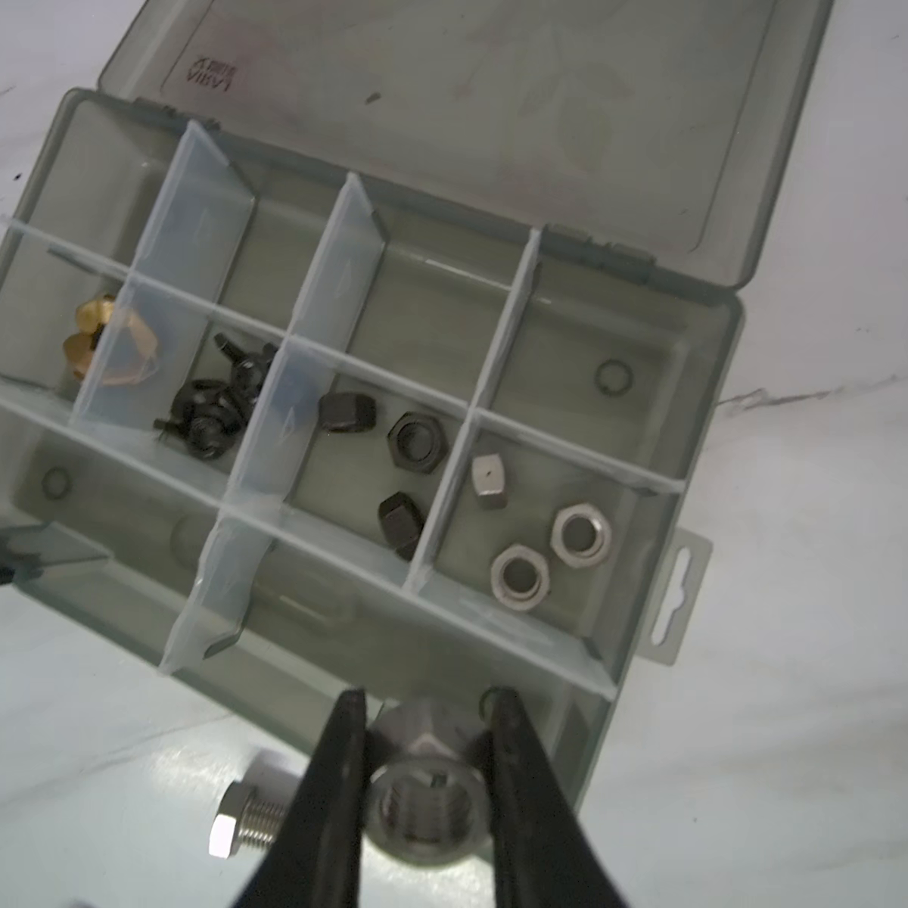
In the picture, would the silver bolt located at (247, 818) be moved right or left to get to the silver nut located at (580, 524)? right
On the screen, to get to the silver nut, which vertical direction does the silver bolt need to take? up
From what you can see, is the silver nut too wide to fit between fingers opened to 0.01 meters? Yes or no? yes
